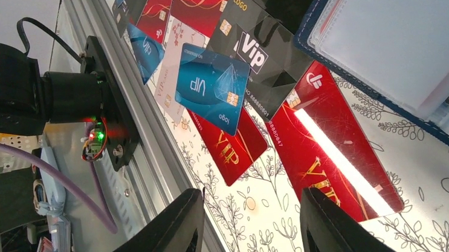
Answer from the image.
Using screen coordinates where y increases downward, is the dy needed to move a cursor from the red card @ <331, 163> to the black VIP card @ <251, 38> negative or positive?
(A) negative (B) positive
Answer: (A)
If this photo were rotated 180 degrees, would the red card @ <331, 163> end up right of centre?
(A) no (B) yes
Answer: (A)
If the blue card @ <212, 74> were knocked directly away from the red card @ <331, 163>, would it slide toward the right or left edge of the picture?
(A) left (B) right
Answer: (A)
